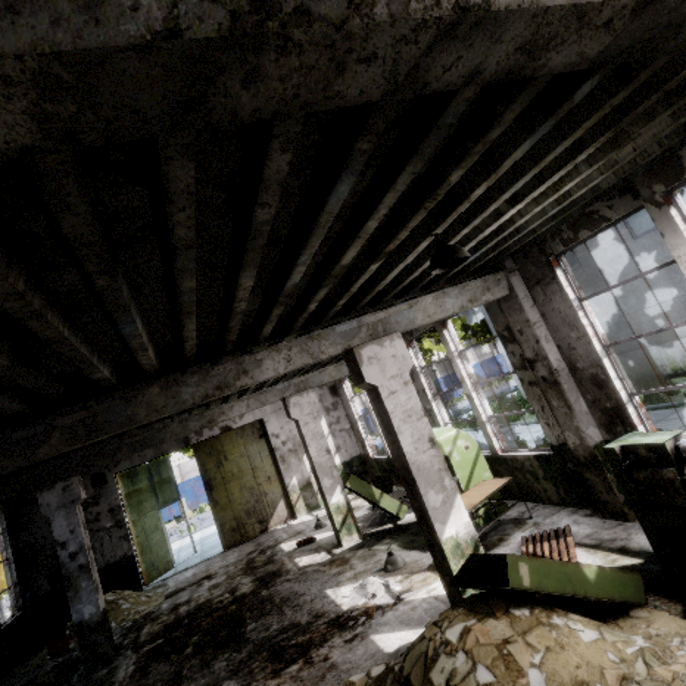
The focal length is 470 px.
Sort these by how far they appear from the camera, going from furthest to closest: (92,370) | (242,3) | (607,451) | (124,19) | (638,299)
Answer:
1. (638,299)
2. (607,451)
3. (92,370)
4. (242,3)
5. (124,19)

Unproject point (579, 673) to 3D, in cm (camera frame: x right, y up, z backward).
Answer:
(215, -300, -476)

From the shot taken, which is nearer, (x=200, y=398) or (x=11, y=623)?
(x=200, y=398)

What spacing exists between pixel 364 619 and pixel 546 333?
5512 millimetres

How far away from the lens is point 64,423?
5.78 meters

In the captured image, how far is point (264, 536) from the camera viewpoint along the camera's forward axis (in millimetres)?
17248

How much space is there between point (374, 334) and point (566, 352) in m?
3.26

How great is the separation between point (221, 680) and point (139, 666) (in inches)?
120

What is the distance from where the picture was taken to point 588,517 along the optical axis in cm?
853

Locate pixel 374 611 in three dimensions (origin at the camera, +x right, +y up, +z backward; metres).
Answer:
(0.48, -4.29, -8.11)

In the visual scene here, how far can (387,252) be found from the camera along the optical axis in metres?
4.92

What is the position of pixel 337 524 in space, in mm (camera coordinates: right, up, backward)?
(-172, -4496, -12358)

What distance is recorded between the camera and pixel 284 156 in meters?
2.38

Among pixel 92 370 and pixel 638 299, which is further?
pixel 638 299

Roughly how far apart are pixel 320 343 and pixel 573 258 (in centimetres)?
2569

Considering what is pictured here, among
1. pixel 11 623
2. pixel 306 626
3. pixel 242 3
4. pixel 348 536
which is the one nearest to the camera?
pixel 242 3

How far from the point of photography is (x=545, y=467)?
31.1ft

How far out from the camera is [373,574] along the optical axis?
31.9 ft

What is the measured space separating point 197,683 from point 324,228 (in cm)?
799

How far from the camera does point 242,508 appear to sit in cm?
1790

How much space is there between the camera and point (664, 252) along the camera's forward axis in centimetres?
1605

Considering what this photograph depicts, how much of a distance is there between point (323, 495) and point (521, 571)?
25.5ft

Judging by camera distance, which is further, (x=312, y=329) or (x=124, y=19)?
(x=312, y=329)
